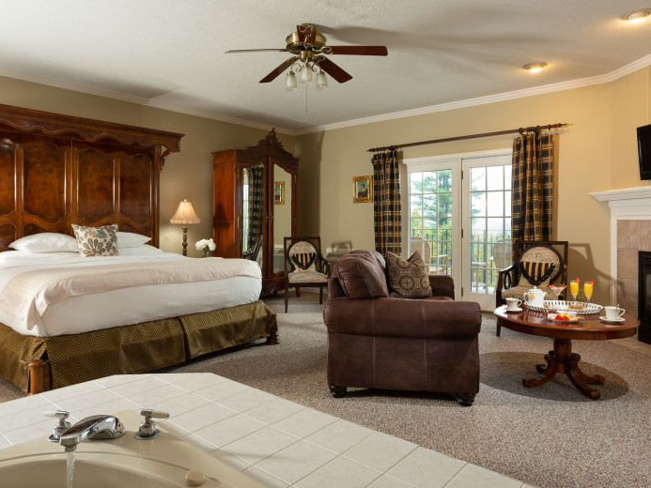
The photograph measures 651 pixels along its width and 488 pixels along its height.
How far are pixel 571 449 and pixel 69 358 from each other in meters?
2.82

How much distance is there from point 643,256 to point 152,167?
5139 mm

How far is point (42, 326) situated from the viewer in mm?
2644

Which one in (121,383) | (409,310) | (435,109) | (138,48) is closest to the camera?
(121,383)

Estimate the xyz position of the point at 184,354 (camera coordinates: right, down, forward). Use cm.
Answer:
(-108, 84, 335)

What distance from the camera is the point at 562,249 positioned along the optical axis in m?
4.87

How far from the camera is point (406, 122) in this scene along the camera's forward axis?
594cm

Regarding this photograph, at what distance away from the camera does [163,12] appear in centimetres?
318

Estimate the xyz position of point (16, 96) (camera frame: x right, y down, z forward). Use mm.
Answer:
(-3023, -1447, 4260)

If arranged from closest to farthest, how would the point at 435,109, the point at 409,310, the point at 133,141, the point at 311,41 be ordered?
1. the point at 409,310
2. the point at 311,41
3. the point at 133,141
4. the point at 435,109

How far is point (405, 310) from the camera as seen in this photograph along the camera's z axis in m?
2.62

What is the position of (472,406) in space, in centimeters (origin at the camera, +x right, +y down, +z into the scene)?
(87, 97, 263)

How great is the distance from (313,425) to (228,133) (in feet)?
18.6

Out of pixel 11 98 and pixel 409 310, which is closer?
pixel 409 310

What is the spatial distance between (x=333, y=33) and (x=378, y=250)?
10.2 ft

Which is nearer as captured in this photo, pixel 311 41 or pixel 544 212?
pixel 311 41

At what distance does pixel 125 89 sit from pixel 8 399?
11.2ft

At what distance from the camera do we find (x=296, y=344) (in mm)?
3996

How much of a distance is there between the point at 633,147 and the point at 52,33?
527 cm

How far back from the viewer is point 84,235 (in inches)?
163

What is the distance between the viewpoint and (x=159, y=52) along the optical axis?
386 centimetres

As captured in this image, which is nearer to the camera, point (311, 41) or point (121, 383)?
point (121, 383)

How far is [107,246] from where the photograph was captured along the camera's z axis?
4.18 meters
